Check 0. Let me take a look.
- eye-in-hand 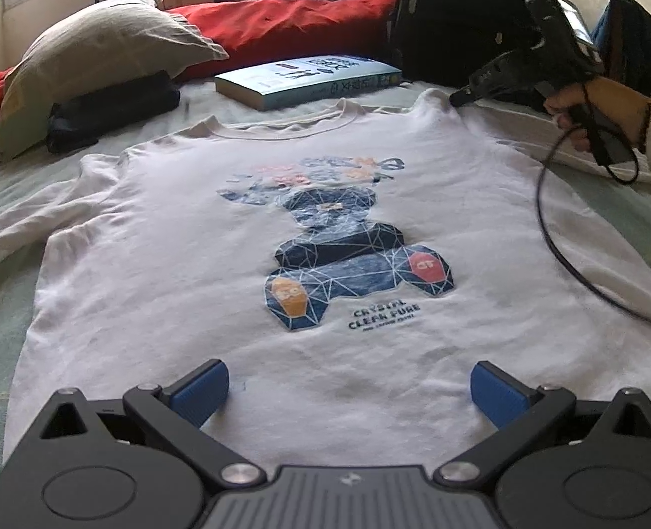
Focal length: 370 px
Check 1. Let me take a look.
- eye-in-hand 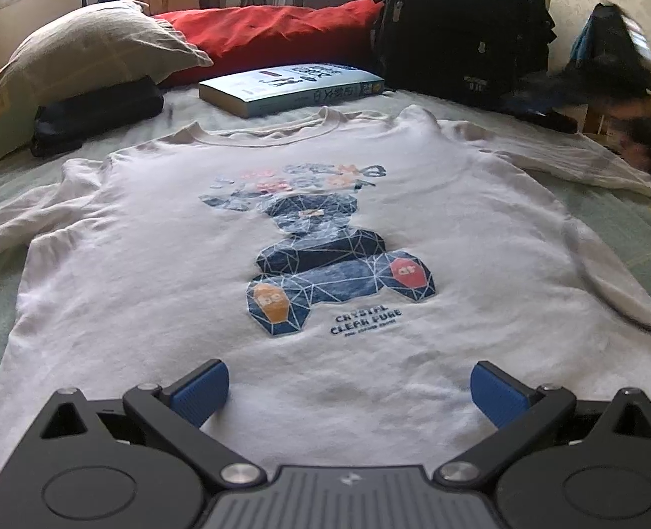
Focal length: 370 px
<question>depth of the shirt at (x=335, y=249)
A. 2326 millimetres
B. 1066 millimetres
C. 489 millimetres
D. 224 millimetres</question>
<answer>D. 224 millimetres</answer>
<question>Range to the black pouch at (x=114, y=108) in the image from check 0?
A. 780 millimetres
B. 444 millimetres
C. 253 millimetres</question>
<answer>B. 444 millimetres</answer>
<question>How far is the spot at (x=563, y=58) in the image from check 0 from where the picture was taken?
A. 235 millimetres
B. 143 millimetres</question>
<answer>A. 235 millimetres</answer>
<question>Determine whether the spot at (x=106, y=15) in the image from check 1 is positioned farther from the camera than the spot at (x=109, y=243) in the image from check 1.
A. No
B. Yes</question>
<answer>B. Yes</answer>
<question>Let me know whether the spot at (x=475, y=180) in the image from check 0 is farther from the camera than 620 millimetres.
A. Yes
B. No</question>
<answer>B. No</answer>
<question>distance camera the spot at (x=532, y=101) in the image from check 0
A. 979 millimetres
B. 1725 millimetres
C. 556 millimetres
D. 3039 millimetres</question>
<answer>C. 556 millimetres</answer>
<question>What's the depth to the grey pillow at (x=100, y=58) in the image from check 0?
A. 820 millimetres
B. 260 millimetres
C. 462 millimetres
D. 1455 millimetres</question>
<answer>C. 462 millimetres</answer>
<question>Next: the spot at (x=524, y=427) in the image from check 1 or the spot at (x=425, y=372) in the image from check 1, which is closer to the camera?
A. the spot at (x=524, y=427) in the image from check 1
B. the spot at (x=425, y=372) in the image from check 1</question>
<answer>A. the spot at (x=524, y=427) in the image from check 1</answer>
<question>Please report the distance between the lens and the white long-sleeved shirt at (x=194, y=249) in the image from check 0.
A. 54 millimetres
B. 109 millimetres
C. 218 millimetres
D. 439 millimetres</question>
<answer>C. 218 millimetres</answer>
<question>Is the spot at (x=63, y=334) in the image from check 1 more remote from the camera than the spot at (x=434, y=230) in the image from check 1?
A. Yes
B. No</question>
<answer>B. No</answer>
